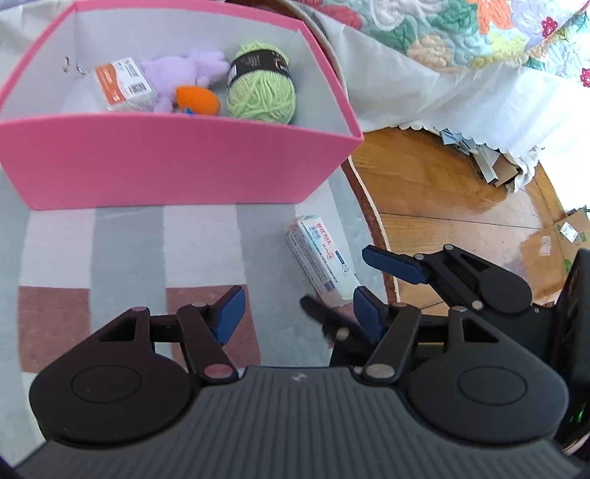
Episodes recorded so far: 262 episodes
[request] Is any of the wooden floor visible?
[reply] Yes, it is.
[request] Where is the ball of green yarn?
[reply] The green yarn is in the pink box.
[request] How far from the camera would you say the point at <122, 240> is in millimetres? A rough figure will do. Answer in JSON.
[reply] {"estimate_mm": 194}
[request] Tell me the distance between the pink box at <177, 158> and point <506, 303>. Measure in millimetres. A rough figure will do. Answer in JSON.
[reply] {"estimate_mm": 237}
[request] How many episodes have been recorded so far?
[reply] So far, 262 episodes have been recorded.
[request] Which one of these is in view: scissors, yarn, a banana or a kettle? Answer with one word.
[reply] Yarn
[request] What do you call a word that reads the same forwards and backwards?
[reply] A palindrome
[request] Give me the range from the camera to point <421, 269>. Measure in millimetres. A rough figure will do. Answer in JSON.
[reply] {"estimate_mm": 180}
